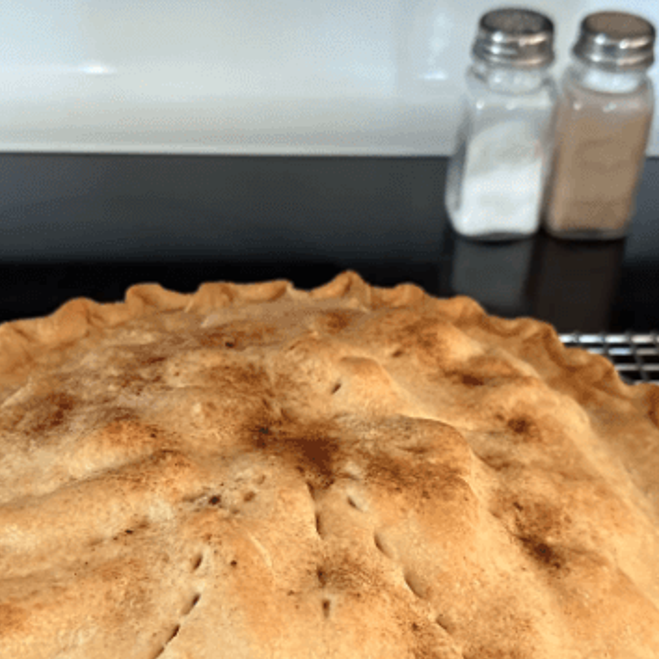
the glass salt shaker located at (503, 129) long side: 0.088 meters
